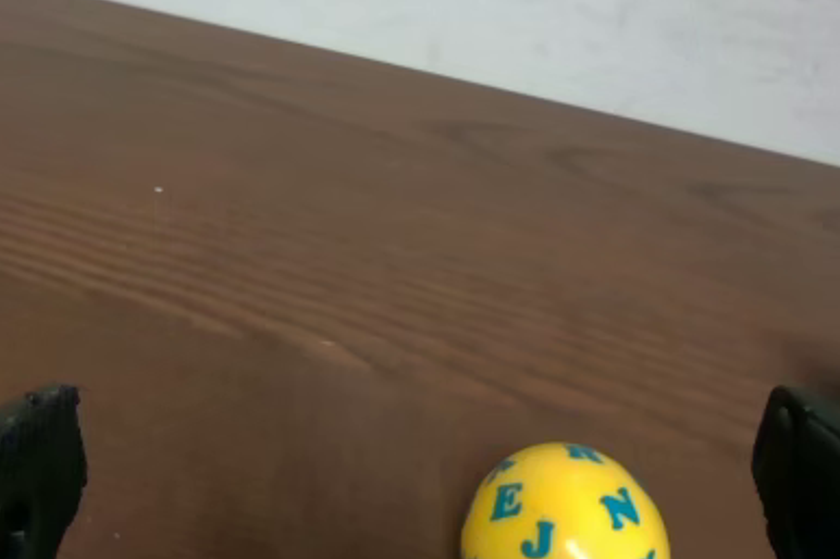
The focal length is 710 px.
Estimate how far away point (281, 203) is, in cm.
41.9
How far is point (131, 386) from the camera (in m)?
0.293
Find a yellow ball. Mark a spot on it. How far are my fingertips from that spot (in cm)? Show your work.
Where the fingertips would meet: at (402, 425), depth ≈ 9.5 cm
Yellow ball: at (562, 510), depth ≈ 20.7 cm
Ahead = object depth - fingertip depth = 20.7 - 9.5 = 11.2 cm
Right of the fingertips ≈ 4.6 cm
Down from the fingertips ≈ 6.5 cm
Straight-line distance = sqrt(ahead^2 + right^2 + down^2) = sqrt(11.2^2 + 4.6^2 + 6.5^2) = 13.7 cm
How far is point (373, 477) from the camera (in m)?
0.277
